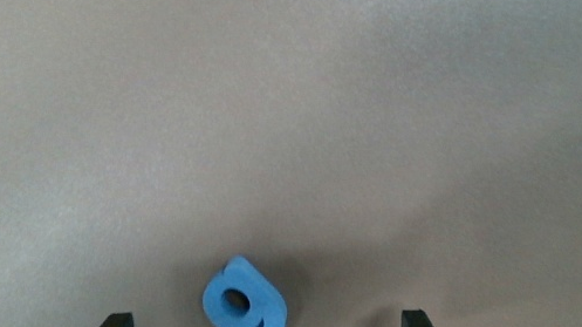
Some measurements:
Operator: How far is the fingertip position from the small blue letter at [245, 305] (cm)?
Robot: 1.2 centimeters
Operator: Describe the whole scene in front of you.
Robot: I see a mostly empty, smooth grey-brown surface with soft patches of light and shadow. Near the bottom edge, left of centre, is a small blue object with a round hole in it. Two dark tips, probably my gripper's fingers, poke in along the bottom edge.
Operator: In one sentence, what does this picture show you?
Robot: It shows a small blue piece with a round hole, shaped like a letter, on a plain greyish surface, with two dark gripper tips at the bottom edge.
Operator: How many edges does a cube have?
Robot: A cube has 12 edges.
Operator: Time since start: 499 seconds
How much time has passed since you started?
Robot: 499 seconds have passed since I started.
